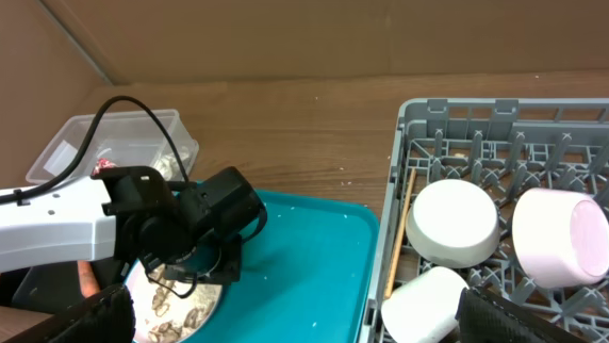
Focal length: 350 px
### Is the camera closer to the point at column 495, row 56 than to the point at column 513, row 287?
no

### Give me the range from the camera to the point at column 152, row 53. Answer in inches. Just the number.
35.6

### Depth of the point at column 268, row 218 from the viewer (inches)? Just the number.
24.0

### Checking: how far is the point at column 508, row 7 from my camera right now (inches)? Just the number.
22.9

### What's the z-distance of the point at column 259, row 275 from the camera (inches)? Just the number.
21.6

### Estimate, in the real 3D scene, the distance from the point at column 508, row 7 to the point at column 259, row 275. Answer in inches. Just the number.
23.7

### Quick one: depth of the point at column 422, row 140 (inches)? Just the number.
23.8

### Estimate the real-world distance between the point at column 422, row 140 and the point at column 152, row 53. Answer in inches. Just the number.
28.4

